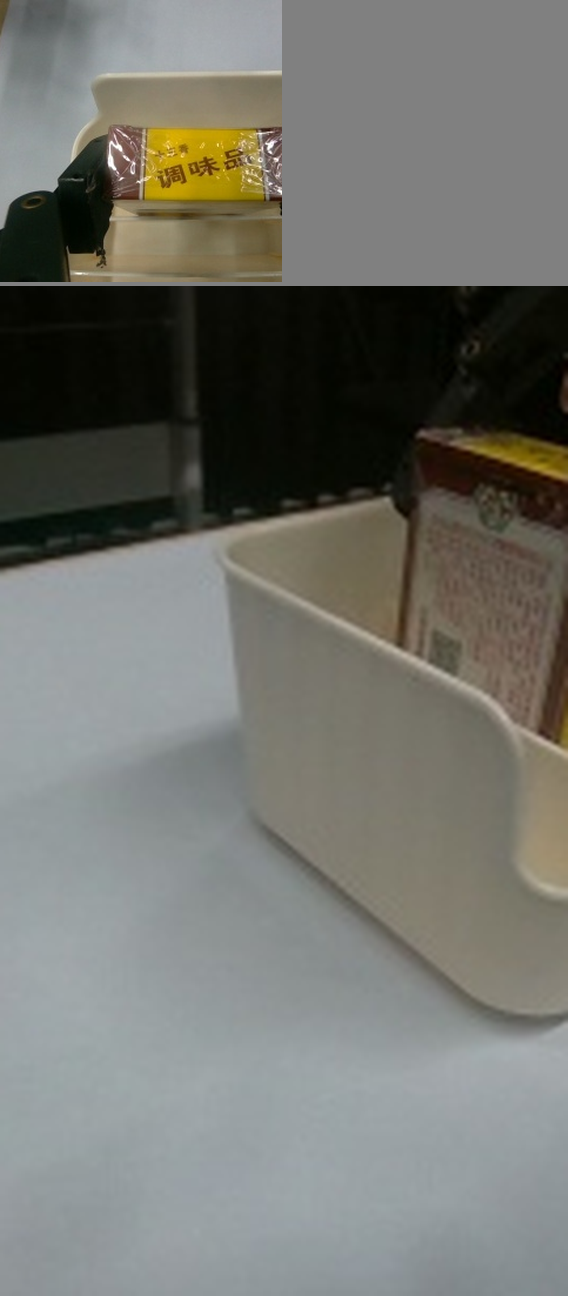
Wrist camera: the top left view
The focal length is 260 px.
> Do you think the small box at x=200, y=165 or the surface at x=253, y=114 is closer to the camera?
the small box at x=200, y=165
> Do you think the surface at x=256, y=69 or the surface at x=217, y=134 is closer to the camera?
the surface at x=217, y=134
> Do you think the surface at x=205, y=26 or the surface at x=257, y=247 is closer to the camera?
the surface at x=257, y=247
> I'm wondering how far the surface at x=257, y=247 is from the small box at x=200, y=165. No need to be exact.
approx. 0.14 metres
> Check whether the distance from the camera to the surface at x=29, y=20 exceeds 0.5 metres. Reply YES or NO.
NO
